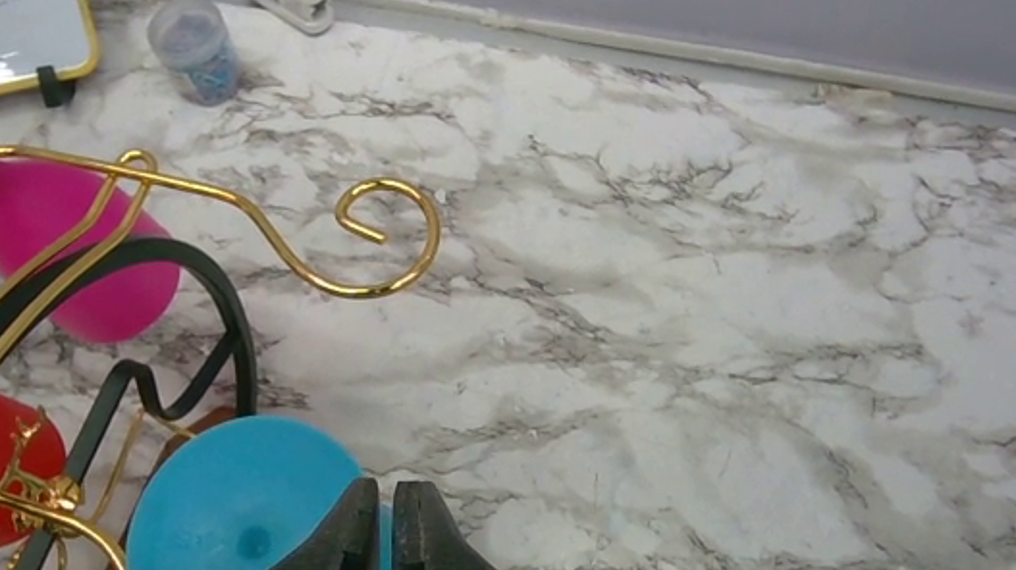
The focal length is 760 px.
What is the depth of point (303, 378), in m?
0.53
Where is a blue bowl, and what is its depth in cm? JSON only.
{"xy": [247, 492], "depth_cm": 22.5}
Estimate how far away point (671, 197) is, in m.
0.55
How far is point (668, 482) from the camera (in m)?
0.48
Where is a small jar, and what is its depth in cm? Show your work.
Pixel: (191, 41)
Edge pixels: (166, 67), (228, 36)
Size in pixels = √((228 - 166)² + (67 - 36)²) = 69 px
Physical size ≈ 5.3 cm
Depth = focal length × physical size / size in pixels = 760 × 5.3 / 69 = 58.4 cm
